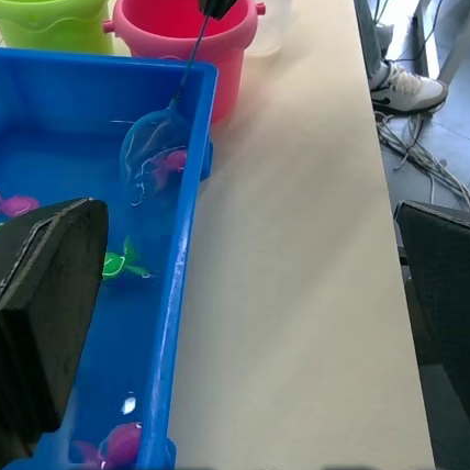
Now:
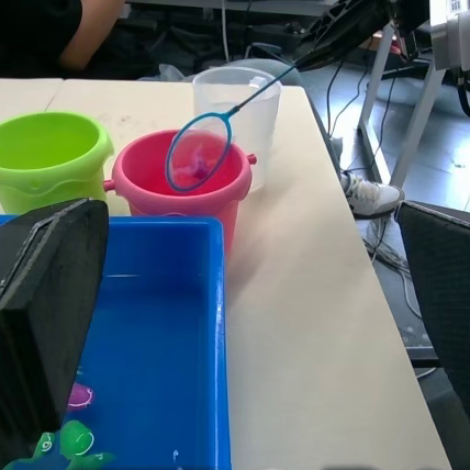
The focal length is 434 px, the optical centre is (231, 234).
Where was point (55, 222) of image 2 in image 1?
on the gripper
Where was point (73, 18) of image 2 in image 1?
out of view
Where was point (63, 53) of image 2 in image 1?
out of view
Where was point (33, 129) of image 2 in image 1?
out of view
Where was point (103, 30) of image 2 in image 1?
out of view
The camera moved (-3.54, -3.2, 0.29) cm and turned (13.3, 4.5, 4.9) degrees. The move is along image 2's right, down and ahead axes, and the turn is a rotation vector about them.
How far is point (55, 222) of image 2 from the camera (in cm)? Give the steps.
In image 1: it moves with the camera, so can't triangulate
Estimated depth ≈ 7.3 cm
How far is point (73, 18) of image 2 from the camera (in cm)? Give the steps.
In image 1: out of view, so can't triangulate
Estimated depth ≈ 88.1 cm
